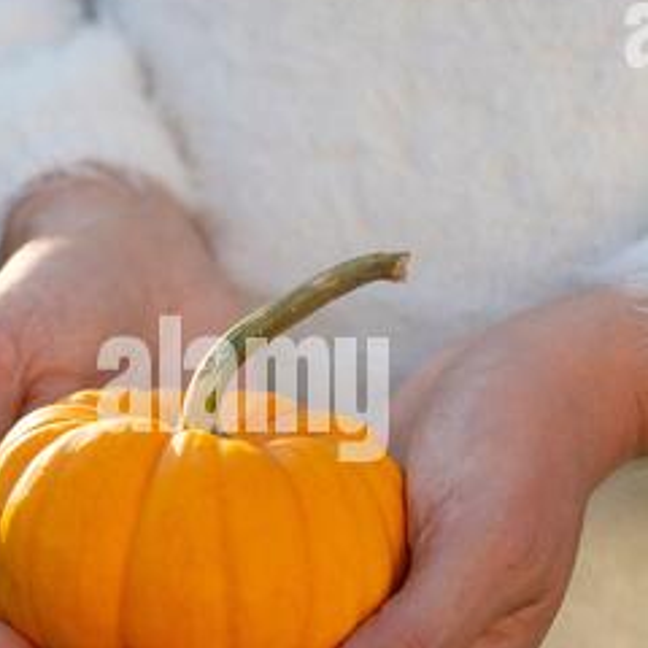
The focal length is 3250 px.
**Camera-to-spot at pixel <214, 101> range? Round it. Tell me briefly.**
35 in or so.

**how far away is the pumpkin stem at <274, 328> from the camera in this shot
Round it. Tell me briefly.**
Estimated at 29 in.

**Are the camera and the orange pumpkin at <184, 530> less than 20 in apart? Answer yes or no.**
No

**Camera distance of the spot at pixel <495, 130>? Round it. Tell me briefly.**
Somewhere near 32 in.

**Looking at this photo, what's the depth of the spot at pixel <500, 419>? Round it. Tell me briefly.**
Roughly 30 in from the viewpoint.

